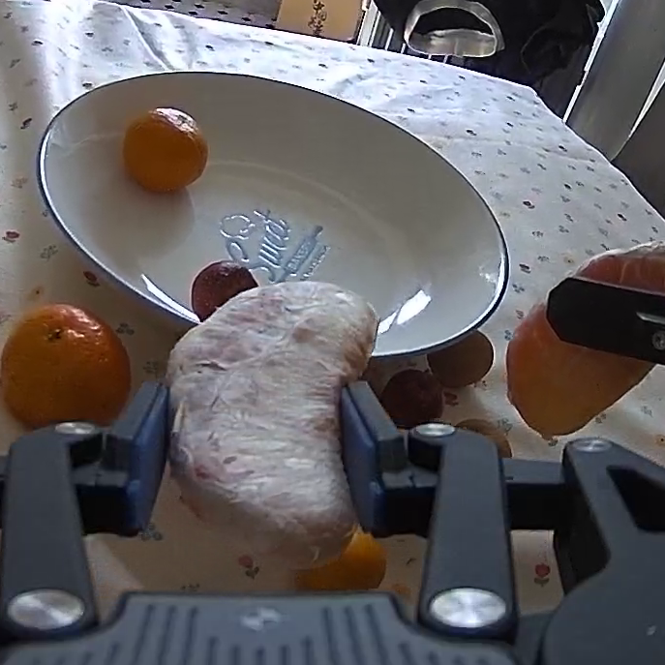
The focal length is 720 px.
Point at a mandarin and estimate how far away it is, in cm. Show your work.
Location: (166, 149)
Endpoints: (127, 176), (198, 127)
Size in the image = sqrt((198 - 127)**2 + (176 - 127)**2) = 86 px
Physical size ~ 4.0 cm
Depth = focal length * physical size / size in the image = 720 * 4.0 / 86 = 33.5 cm
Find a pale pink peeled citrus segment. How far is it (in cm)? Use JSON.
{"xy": [271, 406], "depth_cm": 13.2}
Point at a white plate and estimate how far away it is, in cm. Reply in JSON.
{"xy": [363, 164], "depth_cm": 37.8}
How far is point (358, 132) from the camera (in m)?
0.387
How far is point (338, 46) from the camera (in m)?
0.595
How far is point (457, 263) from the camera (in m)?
0.321
